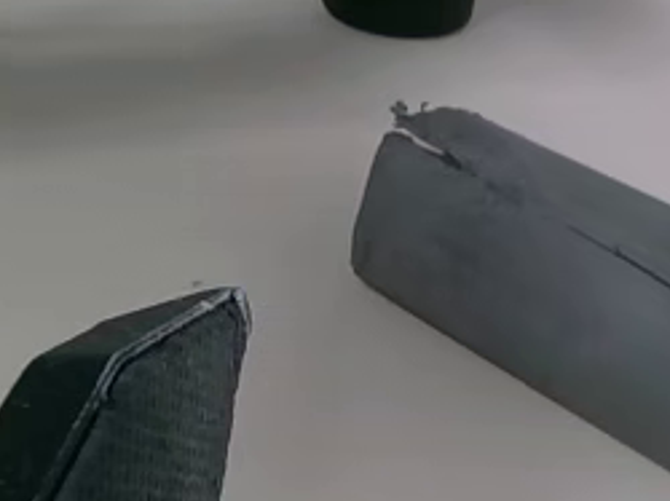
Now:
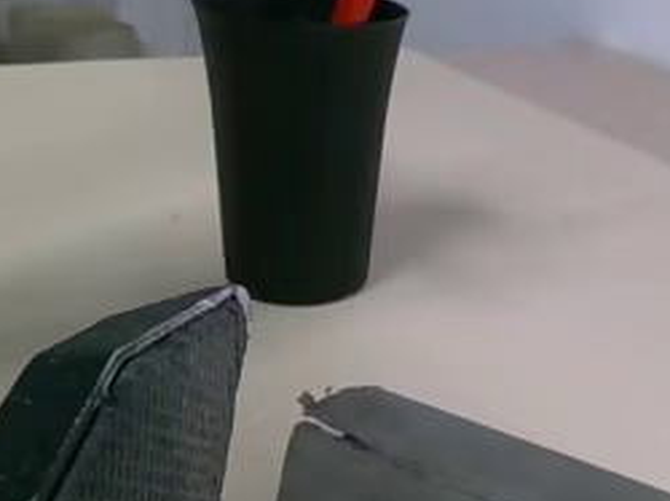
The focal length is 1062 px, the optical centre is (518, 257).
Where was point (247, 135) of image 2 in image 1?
out of view
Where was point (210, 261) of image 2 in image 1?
out of view
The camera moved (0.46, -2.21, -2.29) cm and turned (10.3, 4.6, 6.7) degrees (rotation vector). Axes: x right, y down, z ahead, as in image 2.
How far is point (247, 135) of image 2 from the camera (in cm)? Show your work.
Same point in image 1: out of view, so can't triangulate
Depth by eye ≈ 38.7 cm
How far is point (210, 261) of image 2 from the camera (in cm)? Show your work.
Same point in image 1: out of view, so can't triangulate
Depth by eye ≈ 44.9 cm
